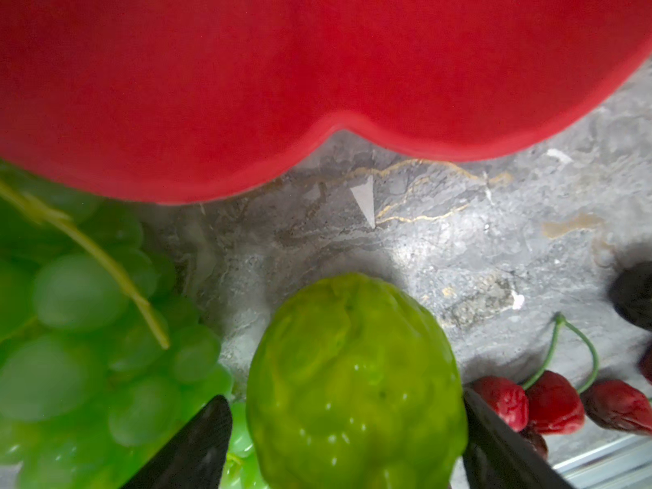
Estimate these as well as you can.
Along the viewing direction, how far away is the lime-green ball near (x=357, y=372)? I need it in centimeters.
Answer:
6.9cm
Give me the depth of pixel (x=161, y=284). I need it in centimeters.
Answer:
10.3cm
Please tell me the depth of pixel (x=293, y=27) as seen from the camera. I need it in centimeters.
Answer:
7.4cm
